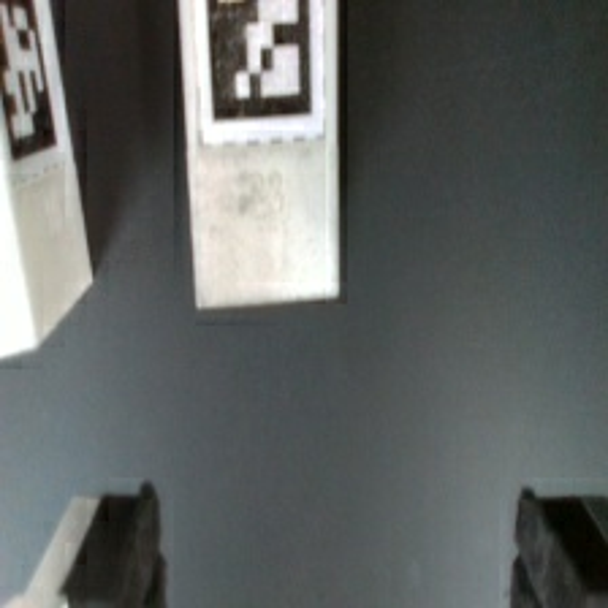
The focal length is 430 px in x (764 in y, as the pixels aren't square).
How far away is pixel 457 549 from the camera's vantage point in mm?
141

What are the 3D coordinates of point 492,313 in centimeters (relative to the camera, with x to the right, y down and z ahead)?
(5.6, 0.2, 13.0)

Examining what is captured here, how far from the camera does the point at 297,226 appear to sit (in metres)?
0.09

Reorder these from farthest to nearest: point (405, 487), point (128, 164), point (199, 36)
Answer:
point (405, 487)
point (128, 164)
point (199, 36)

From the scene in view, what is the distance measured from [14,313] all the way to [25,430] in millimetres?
45

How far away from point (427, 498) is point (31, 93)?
4.88 inches

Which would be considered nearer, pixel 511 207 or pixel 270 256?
pixel 270 256

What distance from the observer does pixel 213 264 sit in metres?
0.09

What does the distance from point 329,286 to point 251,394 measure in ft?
0.15

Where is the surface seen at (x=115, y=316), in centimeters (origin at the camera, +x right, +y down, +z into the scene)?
(-5.3, 0.3, 11.9)

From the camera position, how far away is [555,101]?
12.2 centimetres

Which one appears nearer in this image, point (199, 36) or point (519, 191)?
point (199, 36)

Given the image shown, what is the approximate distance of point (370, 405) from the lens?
131 mm

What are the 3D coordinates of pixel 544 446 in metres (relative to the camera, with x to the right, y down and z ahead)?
(0.076, 0.027, 0.139)

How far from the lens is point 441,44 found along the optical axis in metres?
0.12

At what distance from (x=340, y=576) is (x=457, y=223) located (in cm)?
7.2

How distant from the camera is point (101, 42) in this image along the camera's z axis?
4.23 inches

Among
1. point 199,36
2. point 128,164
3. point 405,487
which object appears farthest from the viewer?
point 405,487

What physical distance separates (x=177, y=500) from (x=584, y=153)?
5.24 inches

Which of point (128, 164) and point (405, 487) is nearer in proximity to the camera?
point (128, 164)

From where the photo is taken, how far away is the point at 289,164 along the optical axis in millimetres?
86

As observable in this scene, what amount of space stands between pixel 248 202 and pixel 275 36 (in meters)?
0.02

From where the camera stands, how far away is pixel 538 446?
0.454ft
